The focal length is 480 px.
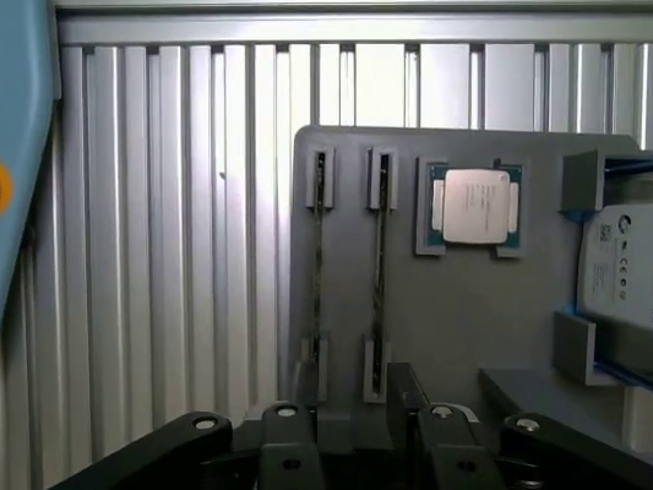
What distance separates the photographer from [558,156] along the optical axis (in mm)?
290

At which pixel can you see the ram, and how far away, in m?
(381, 266), 0.289 m

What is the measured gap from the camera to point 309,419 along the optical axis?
0.358ft

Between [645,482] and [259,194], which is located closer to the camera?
[645,482]

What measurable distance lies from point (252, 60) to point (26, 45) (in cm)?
12.5

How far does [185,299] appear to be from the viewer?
30.2cm

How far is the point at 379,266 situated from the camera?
11.35 inches

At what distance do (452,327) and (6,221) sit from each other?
0.865 ft

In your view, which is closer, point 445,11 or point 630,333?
point 630,333

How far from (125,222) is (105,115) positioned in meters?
0.067

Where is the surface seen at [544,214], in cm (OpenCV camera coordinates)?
(13.1, -1.8, 29.1)

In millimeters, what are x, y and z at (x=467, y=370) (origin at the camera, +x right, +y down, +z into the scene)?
(86, 77, 296)

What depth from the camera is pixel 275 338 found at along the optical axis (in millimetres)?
303

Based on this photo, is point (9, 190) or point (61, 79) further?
point (61, 79)

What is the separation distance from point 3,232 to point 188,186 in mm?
104

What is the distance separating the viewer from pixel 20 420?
0.305 m

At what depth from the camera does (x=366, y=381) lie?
27.8 centimetres

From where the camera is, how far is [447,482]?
0.262 feet
